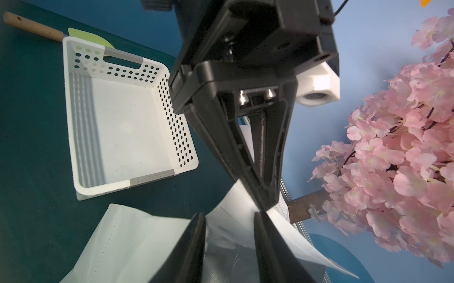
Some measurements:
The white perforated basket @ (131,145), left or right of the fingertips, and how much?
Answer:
0.232 m left
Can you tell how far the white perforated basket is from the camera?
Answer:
About 0.375 m
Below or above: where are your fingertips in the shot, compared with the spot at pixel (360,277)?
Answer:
Above
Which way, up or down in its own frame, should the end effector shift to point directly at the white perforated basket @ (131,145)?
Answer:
Down
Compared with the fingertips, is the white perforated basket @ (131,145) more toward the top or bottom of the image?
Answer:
Top
